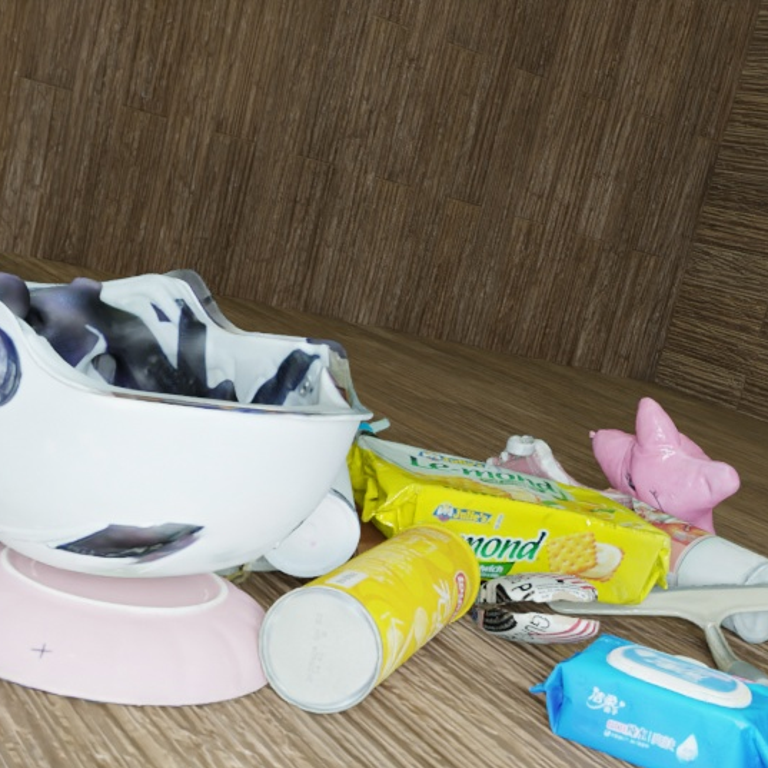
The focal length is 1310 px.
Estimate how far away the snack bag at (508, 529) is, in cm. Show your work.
Edge pixels: (352, 486), (668, 568)
Real size parallel to the image plane ≈ 24.6 cm
Size in pixels = √((668 − 352)² + (568 − 486)²) = 326 px
Depth = focal length × real size ÷ size in pixels = 1310 × 24.6 ÷ 326 = 98.9 cm
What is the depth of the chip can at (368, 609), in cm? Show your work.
Edge pixels: (266, 679), (478, 565)
Real size parallel to the image plane ≈ 14.4 cm
Size in pixels = √((478 − 266)² + (679 − 565)²) = 241 px
Depth = focal length × real size ÷ size in pixels = 1310 × 14.4 ÷ 241 = 78.3 cm
